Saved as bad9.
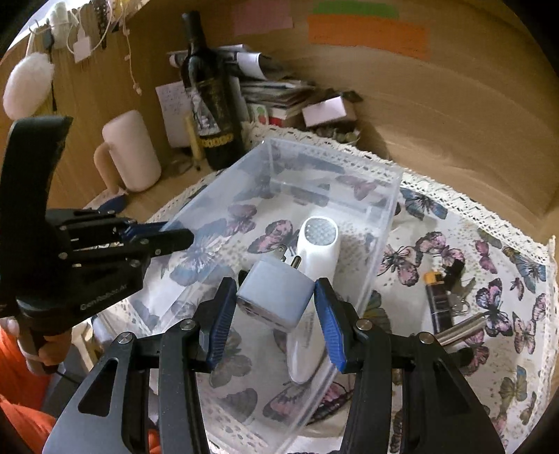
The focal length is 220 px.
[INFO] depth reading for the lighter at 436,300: 15.7cm
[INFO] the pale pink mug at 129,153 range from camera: 30.0cm
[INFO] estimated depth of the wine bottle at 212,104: 27.4cm
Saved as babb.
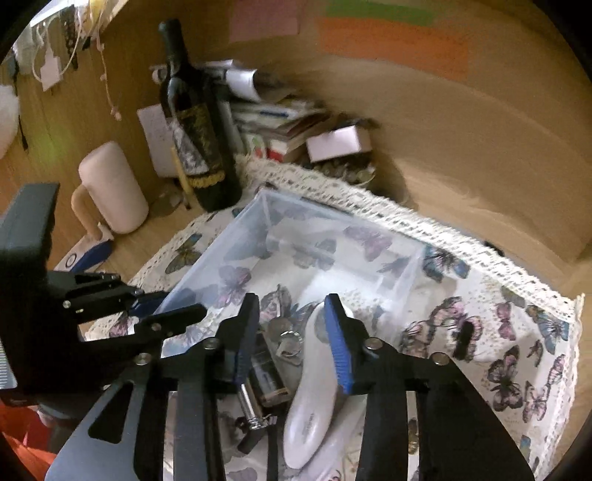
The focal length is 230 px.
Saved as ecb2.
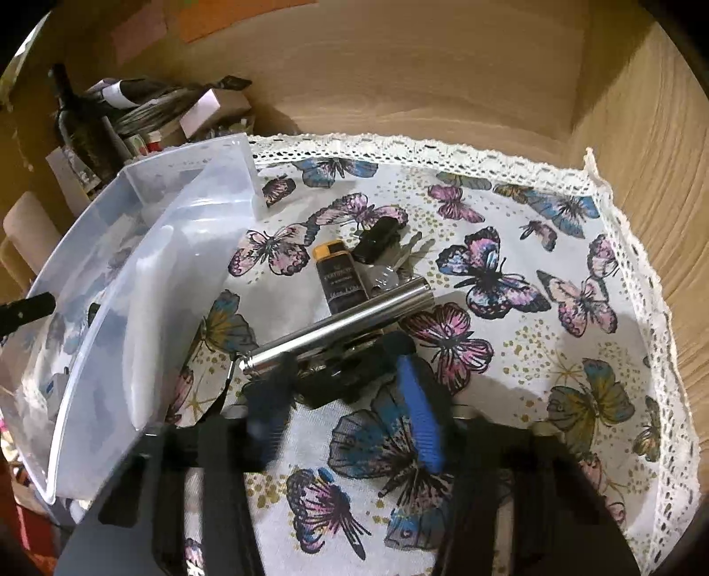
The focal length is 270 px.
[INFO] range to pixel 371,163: 25.4cm
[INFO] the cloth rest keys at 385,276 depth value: 17.0cm
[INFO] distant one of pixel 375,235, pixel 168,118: pixel 168,118
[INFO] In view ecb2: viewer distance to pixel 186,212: 24.1cm
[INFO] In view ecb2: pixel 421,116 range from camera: 27.6cm
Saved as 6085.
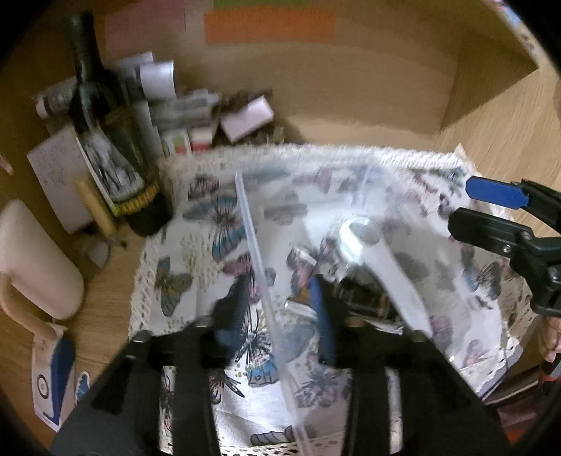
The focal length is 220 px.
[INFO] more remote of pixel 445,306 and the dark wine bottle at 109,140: pixel 445,306
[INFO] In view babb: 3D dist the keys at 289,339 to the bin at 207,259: 10.2cm
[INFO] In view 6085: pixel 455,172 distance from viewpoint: 34.8cm
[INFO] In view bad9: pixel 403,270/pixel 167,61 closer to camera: pixel 403,270
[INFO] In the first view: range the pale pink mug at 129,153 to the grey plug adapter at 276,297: 36.4cm
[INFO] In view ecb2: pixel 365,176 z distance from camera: 24.6cm
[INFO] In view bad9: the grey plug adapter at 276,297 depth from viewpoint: 10.4cm
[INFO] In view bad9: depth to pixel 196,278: 21.1cm
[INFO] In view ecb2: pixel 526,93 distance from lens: 20.2cm
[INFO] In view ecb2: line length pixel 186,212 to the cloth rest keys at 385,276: 21.8cm
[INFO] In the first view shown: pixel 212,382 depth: 14.1cm
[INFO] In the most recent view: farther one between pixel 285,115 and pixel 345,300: pixel 285,115
